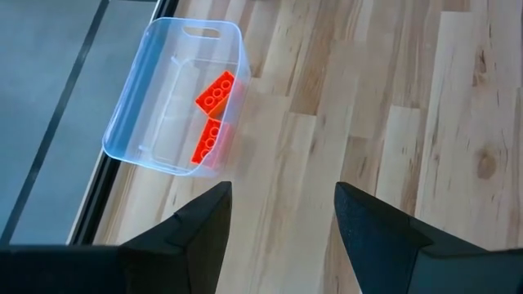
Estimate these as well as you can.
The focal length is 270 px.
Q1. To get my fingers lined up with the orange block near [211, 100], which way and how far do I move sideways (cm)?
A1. Roughly 8.3 centimeters to the left.

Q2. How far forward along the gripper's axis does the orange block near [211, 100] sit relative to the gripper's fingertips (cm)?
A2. 27.2 centimeters forward.

